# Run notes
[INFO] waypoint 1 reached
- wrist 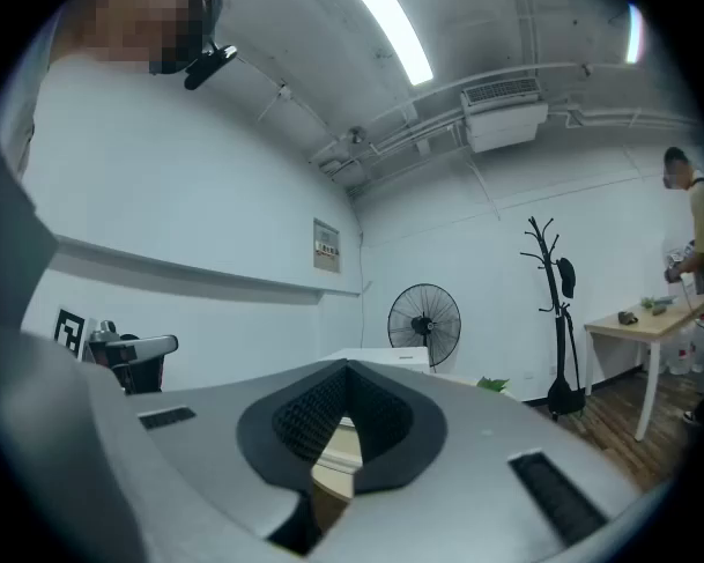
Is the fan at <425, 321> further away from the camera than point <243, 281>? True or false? true
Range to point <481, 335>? The camera sees point <481, 335> at a depth of 5.2 ft.
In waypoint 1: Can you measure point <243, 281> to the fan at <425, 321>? Taking depth into account, point <243, 281> and the fan at <425, 321> are 5.5 ft apart.
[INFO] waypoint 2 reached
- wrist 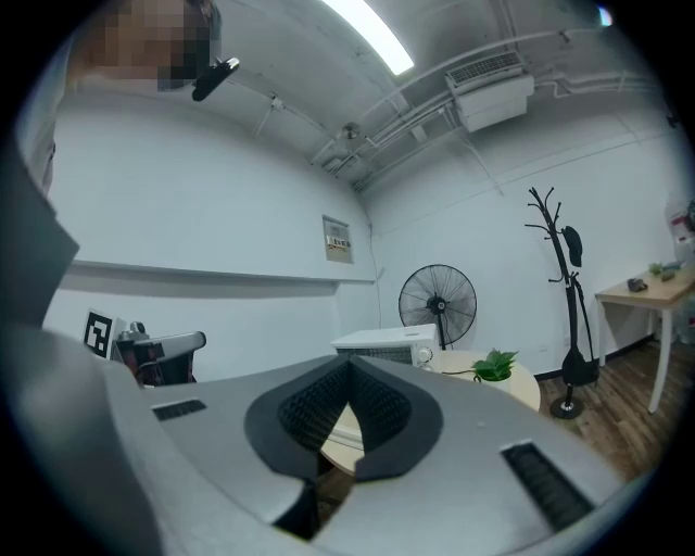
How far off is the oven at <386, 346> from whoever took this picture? The distance from the camera to the oven at <386, 346> is 1.9 ft.
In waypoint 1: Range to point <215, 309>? The depth of point <215, 309> is 3.4 ft.
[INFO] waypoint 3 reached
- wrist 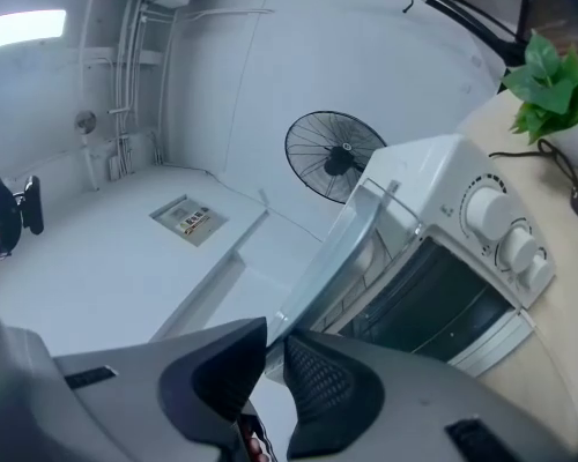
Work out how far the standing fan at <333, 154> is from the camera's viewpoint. The range from the camera to the standing fan at <333, 154> is 3.8 ft.
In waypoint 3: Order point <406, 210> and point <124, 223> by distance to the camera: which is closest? Comparing point <406, 210> and point <124, 223>, the smaller distance from the camera belongs to point <406, 210>.
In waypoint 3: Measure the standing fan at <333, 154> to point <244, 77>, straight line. In the real scene, the standing fan at <333, 154> and point <244, 77> are separated by 3.7 ft, point to point.
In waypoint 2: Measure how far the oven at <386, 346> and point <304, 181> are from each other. The real-world distance between the oven at <386, 346> and point <304, 181> is approximately 6.4 ft.
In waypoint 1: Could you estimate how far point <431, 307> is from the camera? The camera's distance to point <431, 307> comes out to 5.3 ft.
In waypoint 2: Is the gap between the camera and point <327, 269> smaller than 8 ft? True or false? true
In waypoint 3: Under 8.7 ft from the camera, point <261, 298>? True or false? true
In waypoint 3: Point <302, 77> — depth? Looking through the camera, point <302, 77> is about 3.9 ft away.
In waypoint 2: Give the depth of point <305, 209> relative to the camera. Point <305, 209> has a depth from the camera of 5.6 ft.
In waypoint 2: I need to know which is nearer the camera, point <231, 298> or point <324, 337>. Measured from the camera, the closer of point <231, 298> and point <324, 337> is point <231, 298>.
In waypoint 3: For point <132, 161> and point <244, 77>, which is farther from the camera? Between point <132, 161> and point <244, 77>, the more distant from the lens is point <132, 161>.
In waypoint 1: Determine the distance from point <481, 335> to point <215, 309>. The distance from point <481, 335> to point <215, 309> is 8.0 ft.
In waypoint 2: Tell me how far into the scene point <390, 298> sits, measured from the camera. The camera is separated from point <390, 298> by 7.4 ft.
